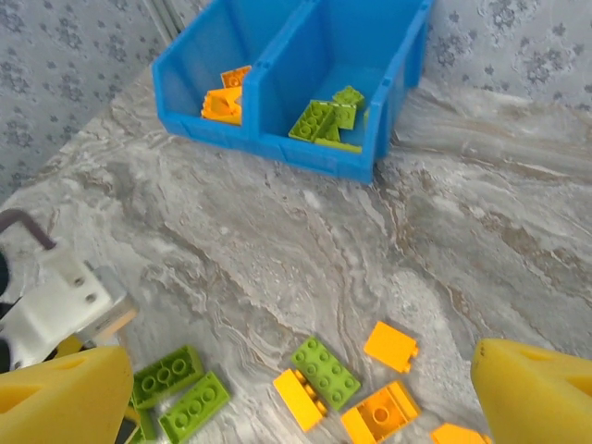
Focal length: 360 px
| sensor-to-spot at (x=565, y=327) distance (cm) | 32.1 |
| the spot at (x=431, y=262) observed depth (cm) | 37.5 |
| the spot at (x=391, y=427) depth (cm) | 29.0 |
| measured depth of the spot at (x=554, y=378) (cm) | 6.8 |
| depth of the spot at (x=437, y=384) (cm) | 31.7 |
